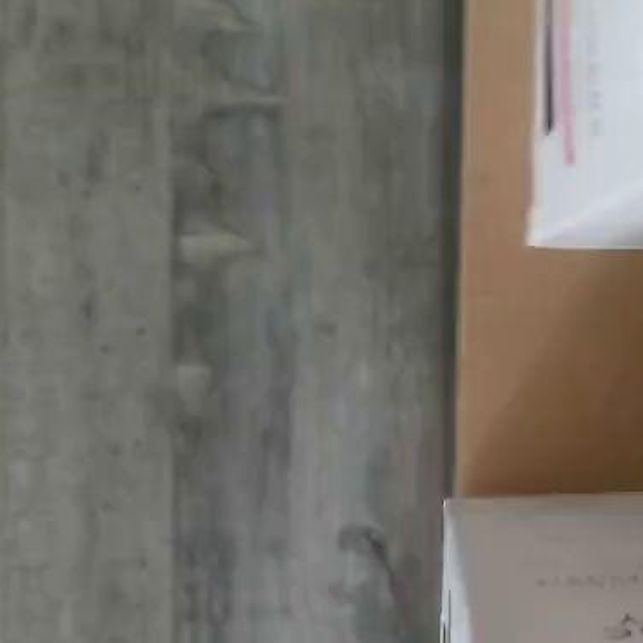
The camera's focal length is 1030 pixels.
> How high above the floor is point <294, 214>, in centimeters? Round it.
0
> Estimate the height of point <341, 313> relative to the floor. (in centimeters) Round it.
0
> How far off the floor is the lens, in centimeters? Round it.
37
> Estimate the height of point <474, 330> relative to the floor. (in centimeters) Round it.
7
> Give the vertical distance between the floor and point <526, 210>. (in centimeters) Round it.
7
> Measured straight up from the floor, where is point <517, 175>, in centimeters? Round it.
7
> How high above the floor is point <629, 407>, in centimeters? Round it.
7
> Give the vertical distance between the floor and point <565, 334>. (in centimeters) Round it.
7
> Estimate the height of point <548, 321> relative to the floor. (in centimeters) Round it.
7
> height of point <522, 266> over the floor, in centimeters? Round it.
7
